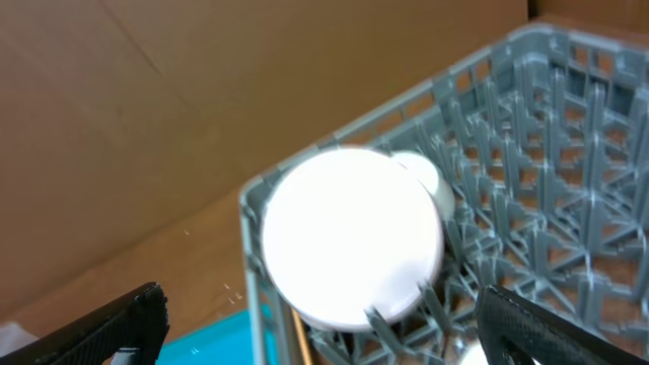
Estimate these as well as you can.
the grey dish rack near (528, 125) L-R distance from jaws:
right: 27 centimetres
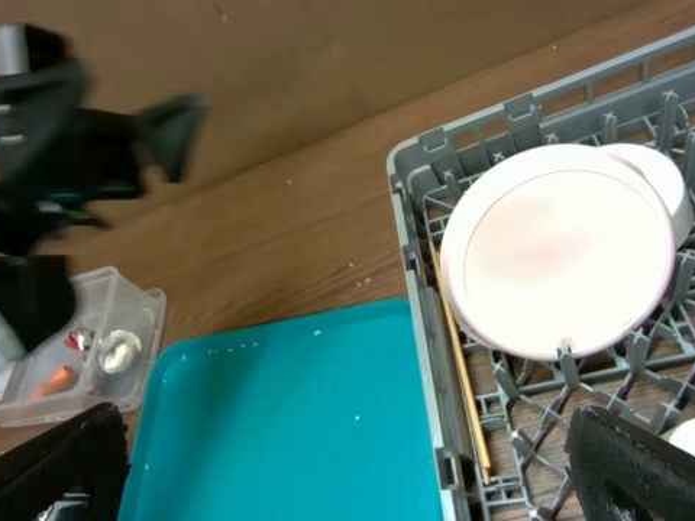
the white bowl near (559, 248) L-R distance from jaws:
right: 16 centimetres
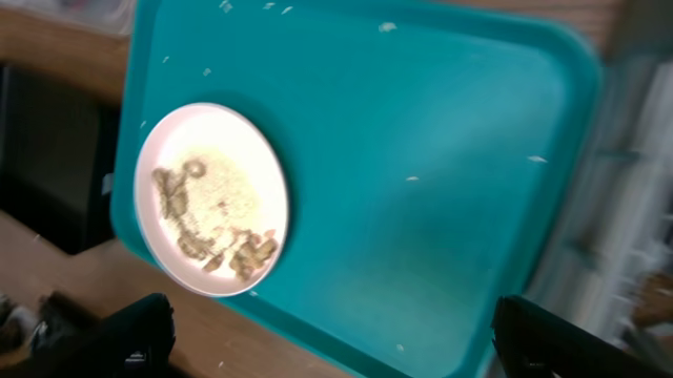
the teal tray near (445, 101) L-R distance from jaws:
right: 8 centimetres
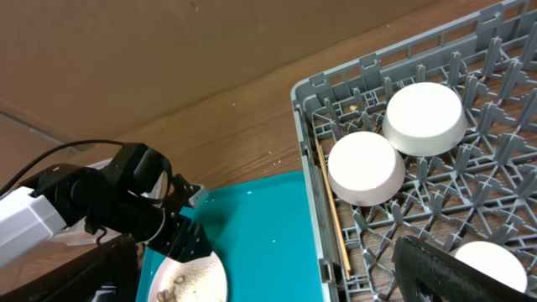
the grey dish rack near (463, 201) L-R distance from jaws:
right: 28 centimetres
